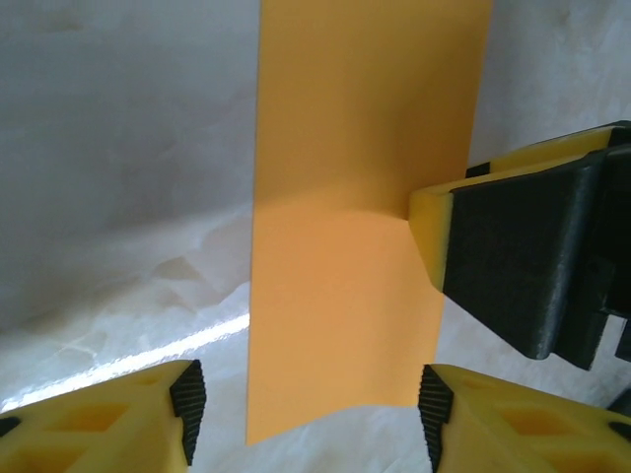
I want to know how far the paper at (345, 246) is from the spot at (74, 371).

0.101 m

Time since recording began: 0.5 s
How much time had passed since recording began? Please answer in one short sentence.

0.5 seconds had passed since recording began.

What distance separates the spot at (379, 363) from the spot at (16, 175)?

0.158 m

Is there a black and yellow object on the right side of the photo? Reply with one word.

Yes

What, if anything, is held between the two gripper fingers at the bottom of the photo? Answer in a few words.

Nothing is gripped

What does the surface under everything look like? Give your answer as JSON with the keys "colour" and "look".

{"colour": "grey", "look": "shiny with a marble-like pattern"}

